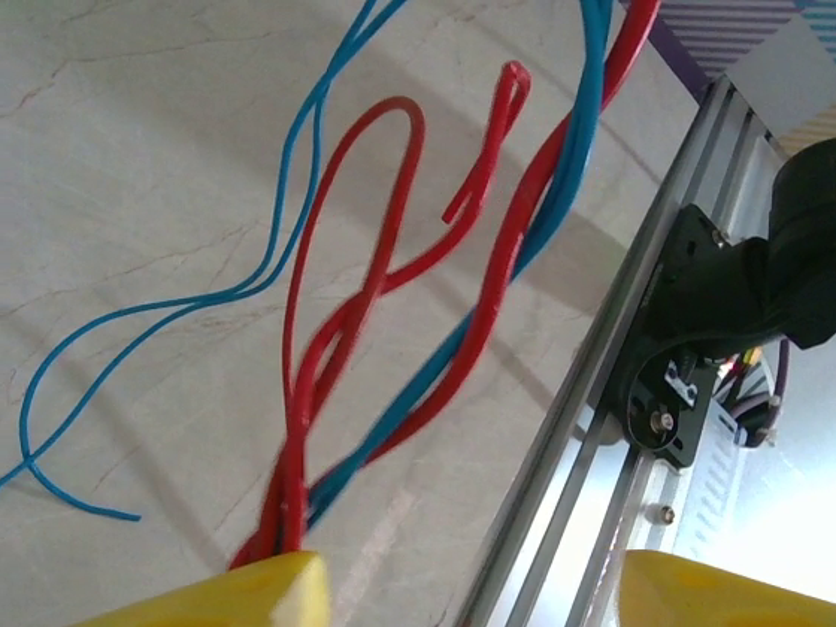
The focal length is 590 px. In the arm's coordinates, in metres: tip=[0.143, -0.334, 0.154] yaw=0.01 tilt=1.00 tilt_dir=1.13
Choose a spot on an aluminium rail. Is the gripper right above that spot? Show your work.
Aluminium rail: pixel (596, 494)
Spot straight below the gripper: (242, 598)
Error right in the picture ≈ 0.171 m
Error up in the picture ≈ 0.050 m
Picture right, in the arm's axes = (cos(yaw), sin(yaw)) = (cos(0.01), sin(0.01)) = (1.000, 0.010)
Picture up, in the arm's axes = (-sin(yaw), cos(yaw)) = (-0.010, 1.000)
Move = error right · picture right + error up · picture up = 0.171 · (1.000, 0.010) + 0.050 · (-0.010, 1.000) = (0.171, 0.052) m
Goal = tip + move = (0.143, -0.334) + (0.171, 0.052) = (0.314, -0.282) m
Length of the move = √(0.171² + 0.052²) = 0.179 m
Lined up (within 0.02 m)? 0.179 ≥ 0.02, so no
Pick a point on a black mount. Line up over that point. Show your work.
Black mount: pixel (775, 299)
Spot straight below the gripper: (242, 598)
Error right in the picture ≈ 0.220 m
Error up in the picture ≈ 0.139 m
Picture right, in the arm's axes = (cos(yaw), sin(yaw)) = (cos(0.01), sin(0.01)) = (1.000, 0.010)
Picture up, in the arm's axes = (-sin(yaw), cos(yaw)) = (-0.010, 1.000)
Move = error right · picture right + error up · picture up = 0.220 · (1.000, 0.010) + 0.139 · (-0.010, 1.000) = (0.219, 0.141) m
Goal = tip + move = (0.143, -0.334) + (0.219, 0.141) = (0.362, -0.193) m
Length of the move = √(0.219² + 0.141²) = 0.260 m
Already lined up (within 0.02 m)? 0.260 ≥ 0.02, so no
